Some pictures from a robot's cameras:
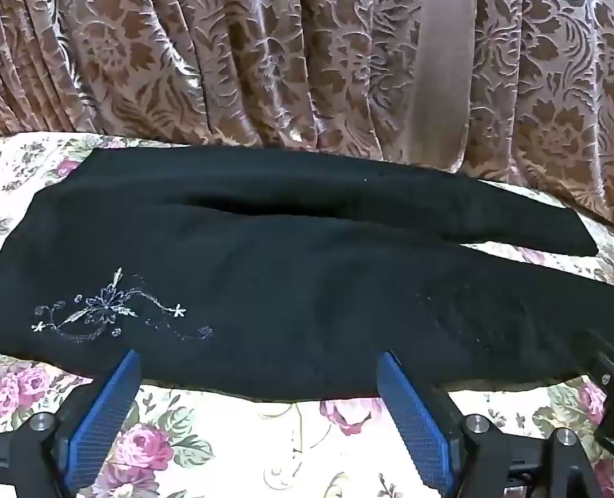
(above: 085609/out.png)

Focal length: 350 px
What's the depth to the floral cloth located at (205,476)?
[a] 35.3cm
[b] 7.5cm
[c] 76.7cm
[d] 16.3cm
[d] 16.3cm
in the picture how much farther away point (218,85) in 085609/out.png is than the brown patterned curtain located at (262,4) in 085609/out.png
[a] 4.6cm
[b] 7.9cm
[b] 7.9cm
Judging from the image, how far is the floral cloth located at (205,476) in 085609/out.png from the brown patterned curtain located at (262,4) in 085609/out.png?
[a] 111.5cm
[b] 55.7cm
[b] 55.7cm
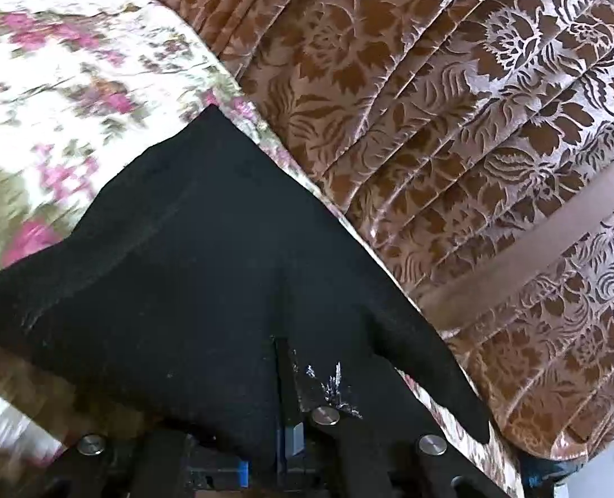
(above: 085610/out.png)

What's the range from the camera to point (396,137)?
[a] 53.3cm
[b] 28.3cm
[a] 53.3cm
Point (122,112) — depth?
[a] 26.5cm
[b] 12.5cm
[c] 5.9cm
[a] 26.5cm
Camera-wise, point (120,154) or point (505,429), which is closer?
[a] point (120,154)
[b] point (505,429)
[a] point (120,154)
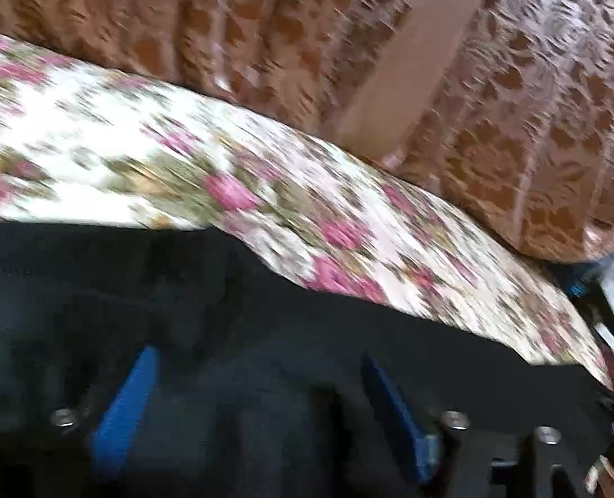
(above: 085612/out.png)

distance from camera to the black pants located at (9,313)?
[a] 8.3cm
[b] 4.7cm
[a] 8.3cm
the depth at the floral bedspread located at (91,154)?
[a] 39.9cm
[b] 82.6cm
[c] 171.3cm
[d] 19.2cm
[d] 19.2cm
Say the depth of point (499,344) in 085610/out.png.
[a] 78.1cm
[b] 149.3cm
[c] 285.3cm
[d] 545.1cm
[a] 78.1cm
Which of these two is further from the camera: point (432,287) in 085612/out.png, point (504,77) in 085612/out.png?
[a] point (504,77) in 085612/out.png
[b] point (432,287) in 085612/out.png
[a] point (504,77) in 085612/out.png
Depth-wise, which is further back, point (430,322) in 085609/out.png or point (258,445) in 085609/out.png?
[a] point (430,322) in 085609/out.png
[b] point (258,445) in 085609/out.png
[a] point (430,322) in 085609/out.png
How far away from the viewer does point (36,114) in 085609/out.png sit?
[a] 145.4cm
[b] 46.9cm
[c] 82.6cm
[b] 46.9cm
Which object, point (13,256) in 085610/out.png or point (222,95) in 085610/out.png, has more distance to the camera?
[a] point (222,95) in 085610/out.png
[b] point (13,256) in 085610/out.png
[a] point (222,95) in 085610/out.png
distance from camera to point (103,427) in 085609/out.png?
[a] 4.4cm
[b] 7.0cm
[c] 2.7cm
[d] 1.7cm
[b] 7.0cm
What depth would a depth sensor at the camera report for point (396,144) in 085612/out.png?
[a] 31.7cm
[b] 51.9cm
[b] 51.9cm
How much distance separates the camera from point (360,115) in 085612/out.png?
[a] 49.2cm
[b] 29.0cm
[a] 49.2cm
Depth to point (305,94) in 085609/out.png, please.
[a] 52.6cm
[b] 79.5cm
[a] 52.6cm
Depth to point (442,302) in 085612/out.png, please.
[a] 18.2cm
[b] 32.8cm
[b] 32.8cm
